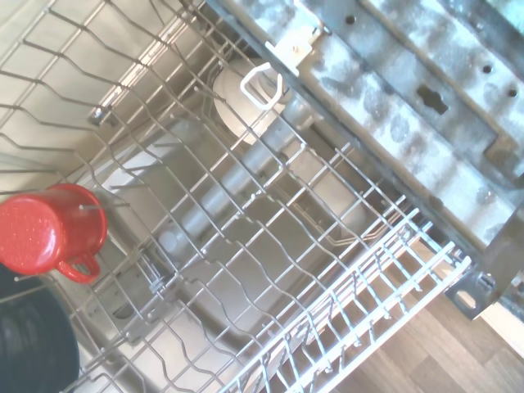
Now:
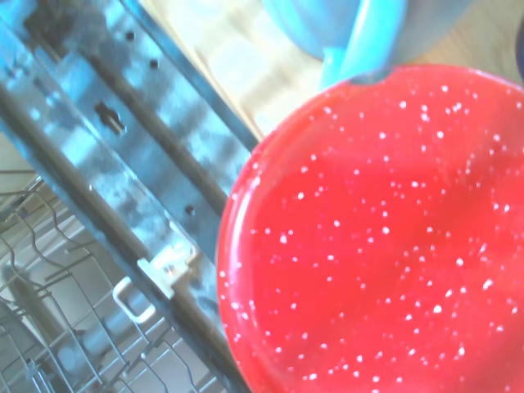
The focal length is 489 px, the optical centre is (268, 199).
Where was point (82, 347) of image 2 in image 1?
[182, 229]
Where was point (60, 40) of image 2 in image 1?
out of view
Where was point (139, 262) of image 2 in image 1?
[266, 43]
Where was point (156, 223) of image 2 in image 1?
[277, 10]
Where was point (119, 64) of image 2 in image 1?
out of view
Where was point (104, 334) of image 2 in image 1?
[203, 214]
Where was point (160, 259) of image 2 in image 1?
[284, 43]
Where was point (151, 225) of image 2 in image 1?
[273, 13]
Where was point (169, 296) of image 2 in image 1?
[296, 74]
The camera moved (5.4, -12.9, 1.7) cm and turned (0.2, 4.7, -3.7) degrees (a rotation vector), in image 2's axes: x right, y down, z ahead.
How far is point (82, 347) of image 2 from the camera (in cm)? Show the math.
Match in image 1: (182, 229)
Lens distortion: small
Corrected for the turn = (182, 229) rotated by (-0.2, -4.7, 3.7) degrees = (138, 224)
Disparity in y = 224 - 347 = -123 px
Pixels from centre = 224 - 199 = 25 px
Depth = (focal length × move down - pixels from centre × move ahead) / disparity = (489 × (-12.9) - 25 × 1.7) / (-123) = (-6308.1 - 42.5) / (-123) = -6350.6 / (-123) = 51.6 cm
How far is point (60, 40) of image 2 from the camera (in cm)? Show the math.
Match in image 1: out of view, so can't triangulate
Estimated depth ≈ 28.2 cm
